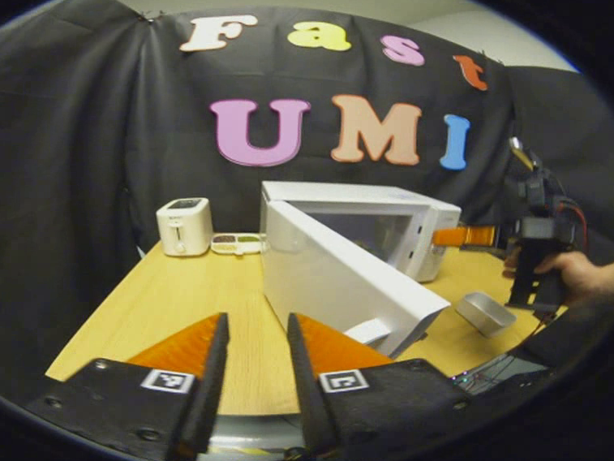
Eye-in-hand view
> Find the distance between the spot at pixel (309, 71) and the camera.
71cm.
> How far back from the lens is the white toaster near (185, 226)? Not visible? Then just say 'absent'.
It's 60cm away.
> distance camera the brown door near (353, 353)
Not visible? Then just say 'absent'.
absent
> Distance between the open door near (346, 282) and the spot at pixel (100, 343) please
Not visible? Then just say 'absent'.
Somewhere around 39cm.
